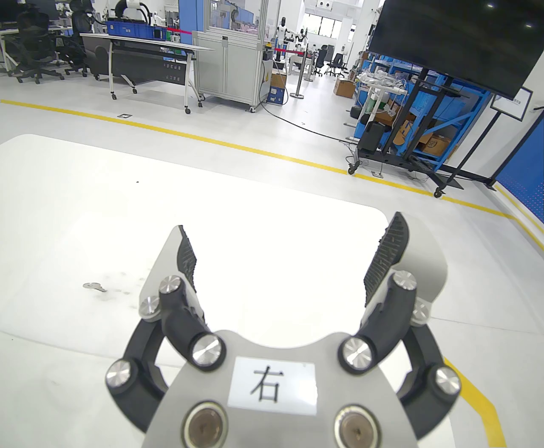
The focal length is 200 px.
Please report the distance between the lens and the point at <89, 118>. (Unit: cm) ~213 cm
Find the distance between the point at <107, 116> and the camera. (Unit: cm) ~222 cm
Need depth of the point at <436, 175> from the camera. (Unit: cm) ~209 cm
